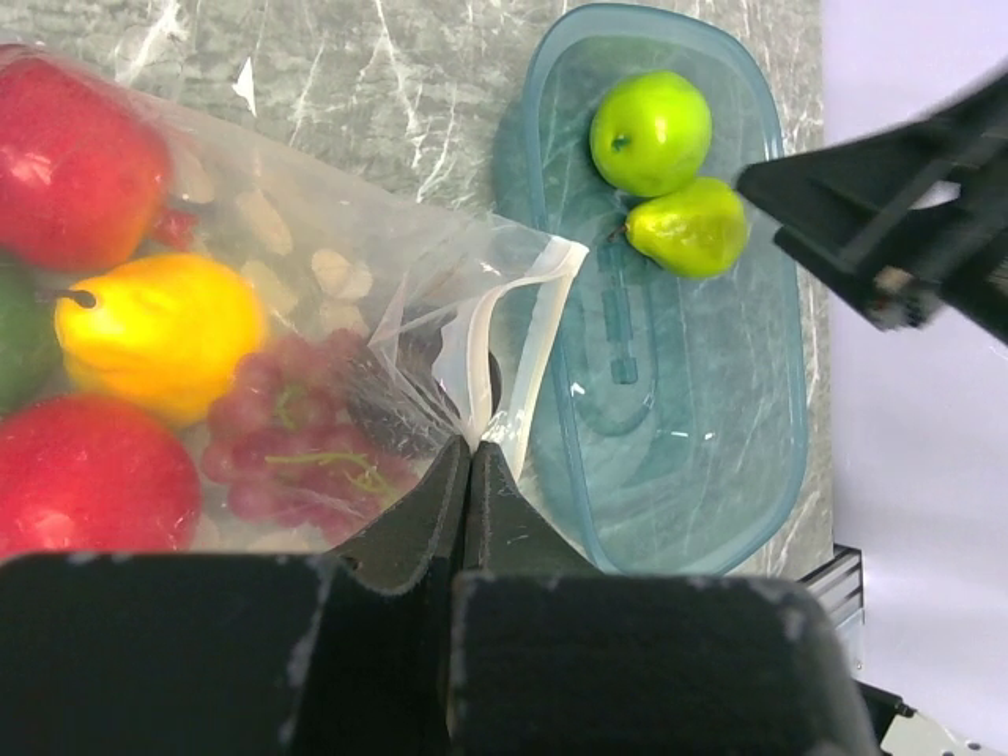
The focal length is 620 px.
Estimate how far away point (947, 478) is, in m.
0.65
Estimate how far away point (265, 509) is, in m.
0.25
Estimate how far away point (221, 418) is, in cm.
24.0
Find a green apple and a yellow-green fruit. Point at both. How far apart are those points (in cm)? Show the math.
Green apple: pixel (652, 118), depth ≈ 38.1 cm
Yellow-green fruit: pixel (690, 229), depth ≈ 43.7 cm
Offset across the image ≈ 6.8 cm
Depth offset = 43.7 - 38.1 = 5.6 cm
Distance = sqrt(offset across the image^2 + depth offset^2) = sqrt(6.8^2 + 5.6^2) = 8.8 cm
